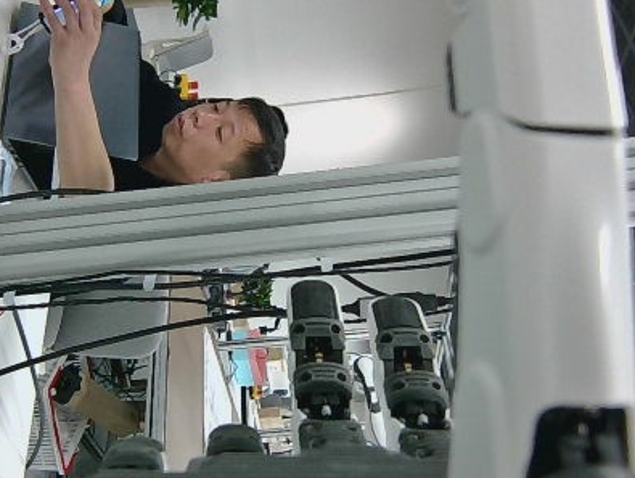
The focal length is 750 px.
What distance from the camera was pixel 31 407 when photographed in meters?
1.238

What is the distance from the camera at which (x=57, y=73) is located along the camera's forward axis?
3.304 ft

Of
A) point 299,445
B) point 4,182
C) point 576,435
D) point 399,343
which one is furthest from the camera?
point 4,182

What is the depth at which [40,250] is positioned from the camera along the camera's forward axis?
1.772ft

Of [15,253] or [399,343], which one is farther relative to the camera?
[15,253]

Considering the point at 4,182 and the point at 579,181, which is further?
the point at 4,182

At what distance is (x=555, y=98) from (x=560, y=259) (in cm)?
2.5

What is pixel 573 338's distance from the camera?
72 mm

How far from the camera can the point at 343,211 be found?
0.549 metres

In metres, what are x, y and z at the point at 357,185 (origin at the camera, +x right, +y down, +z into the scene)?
(0.029, -0.039, 0.555)

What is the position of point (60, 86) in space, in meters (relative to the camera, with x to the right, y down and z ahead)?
(-0.357, -0.213, 1.014)

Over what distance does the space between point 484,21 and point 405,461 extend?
0.059 metres

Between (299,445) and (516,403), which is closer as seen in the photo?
(516,403)

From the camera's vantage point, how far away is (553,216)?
77 mm

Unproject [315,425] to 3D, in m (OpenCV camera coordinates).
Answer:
(-0.001, 0.054, 0.217)

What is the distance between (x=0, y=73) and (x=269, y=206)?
795 mm

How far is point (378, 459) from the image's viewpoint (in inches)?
4.04

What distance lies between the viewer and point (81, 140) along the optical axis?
1031 mm

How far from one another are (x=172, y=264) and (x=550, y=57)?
469mm

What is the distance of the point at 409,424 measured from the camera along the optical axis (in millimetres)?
240

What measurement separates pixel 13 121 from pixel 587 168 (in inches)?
46.16

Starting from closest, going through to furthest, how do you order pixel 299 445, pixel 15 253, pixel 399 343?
pixel 299 445 → pixel 399 343 → pixel 15 253

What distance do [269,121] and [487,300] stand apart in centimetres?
119.2
